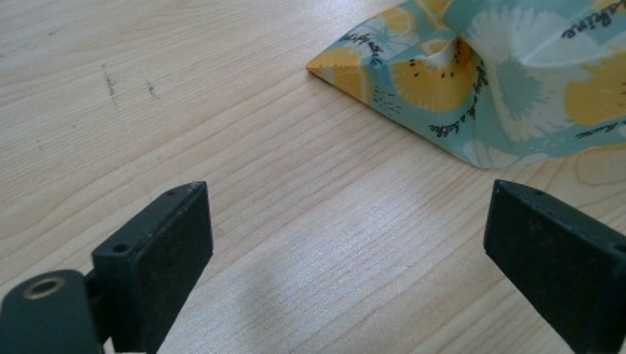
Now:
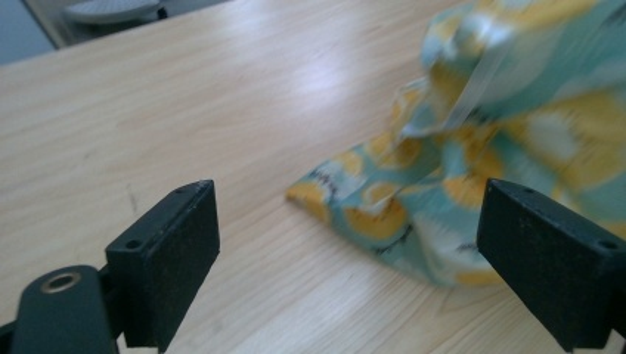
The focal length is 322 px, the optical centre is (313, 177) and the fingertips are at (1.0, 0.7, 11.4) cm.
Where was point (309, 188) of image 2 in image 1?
[340, 53]
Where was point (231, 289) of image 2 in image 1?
[235, 186]
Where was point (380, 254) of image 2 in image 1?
[444, 136]
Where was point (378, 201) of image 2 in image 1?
[442, 48]
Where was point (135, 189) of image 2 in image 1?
[112, 69]
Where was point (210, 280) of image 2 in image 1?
[208, 175]
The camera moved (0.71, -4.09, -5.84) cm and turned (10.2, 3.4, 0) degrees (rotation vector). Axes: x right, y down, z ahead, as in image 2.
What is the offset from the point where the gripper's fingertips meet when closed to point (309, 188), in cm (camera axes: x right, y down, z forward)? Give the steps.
In image 1: (340, 53)
Lens distortion: small
Without the rotation = (340, 53) rotated by (-10.2, -3.4, 0) degrees = (320, 116)
Disparity in y = 116 - 188 = -72 px
Pixels from centre = 116 - 177 = -61 px
Depth = (focal length * move down - pixels from centre * move ahead) / disparity = (322 * (-4.09) - (-61) * (-5.84)) / (-72) = (-1316.98 - 356.24) / (-72) = -1673.22 / (-72) = 23.2 cm
Right of the camera = (x - centre x) * depth / focal length = (309 - 313) * 23.2 / 322 = -0.3 cm
Down from the camera = (y - centre y) * depth / focal length = (188 - 177) * 23.2 / 322 = 0.8 cm
Offset = (right, down, depth) - fingertips = (-0.3, 0.8, 23.2) - (1.0, 0.7, 11.4) = (-1.3, 0.1, 11.8) cm
Between the fingers? no
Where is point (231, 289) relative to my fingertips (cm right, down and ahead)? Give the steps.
In image 1: (235, 186)
Lens distortion: small
Without the rotation = (235, 186) rotated by (-10.2, -3.4, 0) degrees = (212, 245)
Disparity in y = 245 - 289 = -44 px
Pixels from centre = 245 - 177 = 68 px
Depth = (focal length * move down - pixels from centre * move ahead) / disparity = (322 * (-4.09) - 68 * (-5.84)) / (-44) = (-1316.98 - (-397.12)) / (-44) = -919.86 / (-44) = 20.9 cm
Right of the camera = (x - centre x) * depth / focal length = (231 - 313) * 20.9 / 322 = -5.3 cm
Down from the camera = (y - centre y) * depth / focal length = (289 - 177) * 20.9 / 322 = 7.3 cm
Offset = (right, down, depth) - fingertips = (-5.3, 7.3, 20.9) - (1.0, 0.7, 11.4) = (-6.3, 6.6, 9.5) cm
Between the fingers? no
